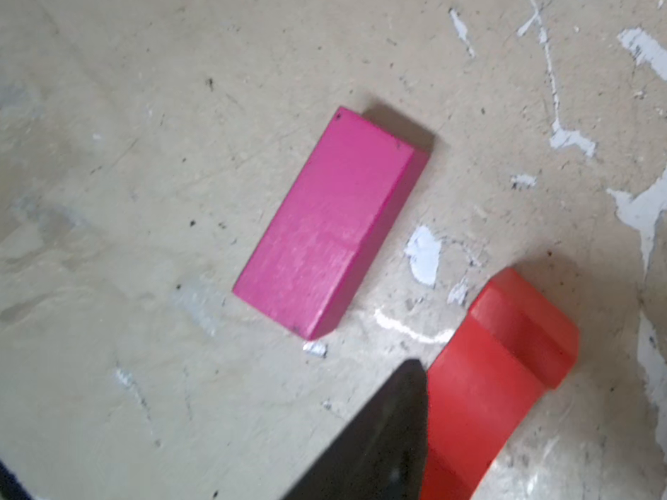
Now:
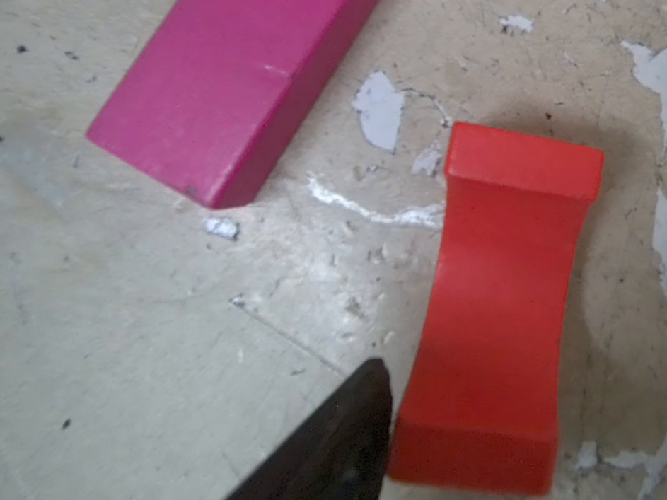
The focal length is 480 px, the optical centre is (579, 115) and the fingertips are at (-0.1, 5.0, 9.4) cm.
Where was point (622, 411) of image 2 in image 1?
out of view
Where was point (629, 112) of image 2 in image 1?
[614, 246]
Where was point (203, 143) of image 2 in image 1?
[304, 293]
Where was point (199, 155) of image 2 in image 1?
[301, 302]
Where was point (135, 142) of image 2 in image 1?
[262, 294]
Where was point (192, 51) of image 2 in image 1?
[297, 228]
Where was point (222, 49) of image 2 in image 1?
[316, 225]
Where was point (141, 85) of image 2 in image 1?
[266, 255]
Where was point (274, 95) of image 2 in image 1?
[349, 256]
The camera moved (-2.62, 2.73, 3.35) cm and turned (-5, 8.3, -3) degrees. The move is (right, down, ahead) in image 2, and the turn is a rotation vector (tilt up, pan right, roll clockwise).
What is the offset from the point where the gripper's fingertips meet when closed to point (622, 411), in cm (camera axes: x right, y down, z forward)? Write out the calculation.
In image 1: out of view, so can't triangulate
Depth by eye ≈ 11.8 cm
Right of the camera ≈ 1.1 cm
Down from the camera ≈ 6.8 cm
From the fingertips = (right, down, depth) − fingertips = (1.1, 6.8, 11.8) − (-0.1, 5.0, 9.4) = (1.2, 1.8, 2.4) cm
Between the fingers? no
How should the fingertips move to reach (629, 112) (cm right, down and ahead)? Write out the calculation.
In image 1: (614, 246)
Lens distortion: small, but non-square pixels can throw off triangulation
Depth by eye ≈ 12.5 cm
Right of the camera = (x − centre x) × depth ÷ focal length = (629 − 579) × 12.5 ÷ 480 = 1.3 cm
Down from the camera = (y − centre y) × depth ÷ focal length = (112 − 115) × 12.5 ÷ 480 = -0.1 cm
From the fingertips = (right, down, depth) − fingertips = (1.3, -0.1, 12.5) − (-0.1, 5.0, 9.4) = (1.4, -5.1, 3.1) cm
Between the fingers? no
